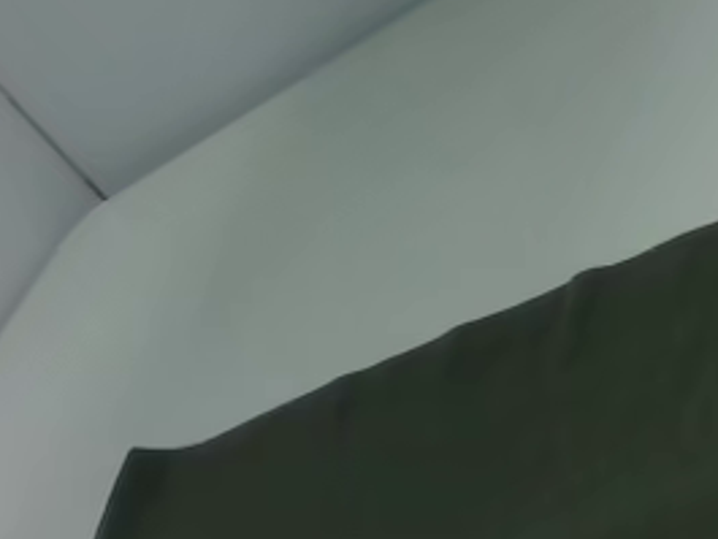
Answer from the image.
does the spot at pixel (581, 177) exceed 20 in in distance from the camera
Yep
distance from the spot at pixel (14, 31) to the spot at pixel (17, 280) (inches)?
7.3 in or so.
The spot at pixel (283, 353) or the spot at pixel (17, 280): which one is farther away from the camera?
My answer is the spot at pixel (17, 280).
Can you tell if the spot at pixel (220, 58) is closer to the camera than the spot at pixel (223, 396)?
Nope
Depth reading at the spot at pixel (104, 418) (inches)?
Roughly 35.3 in from the viewpoint.
